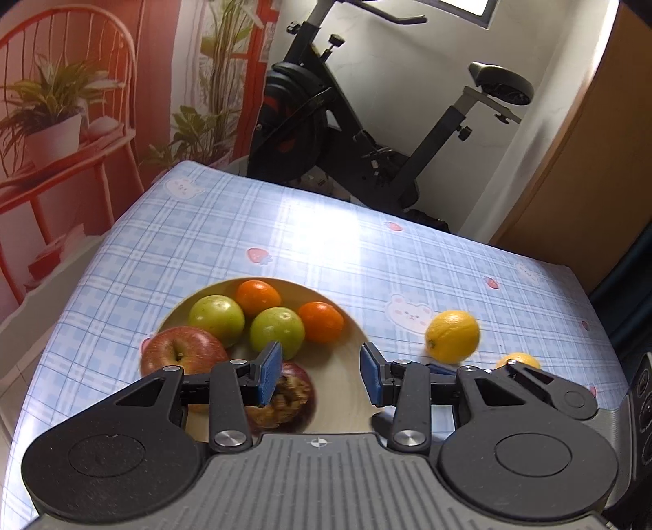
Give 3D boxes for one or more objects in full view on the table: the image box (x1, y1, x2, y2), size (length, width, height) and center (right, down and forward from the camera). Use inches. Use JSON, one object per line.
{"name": "yellow lemon", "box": [425, 310, 480, 364], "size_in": [2.0, 1.7, 2.0], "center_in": [4.8, 3.0, 11.2]}

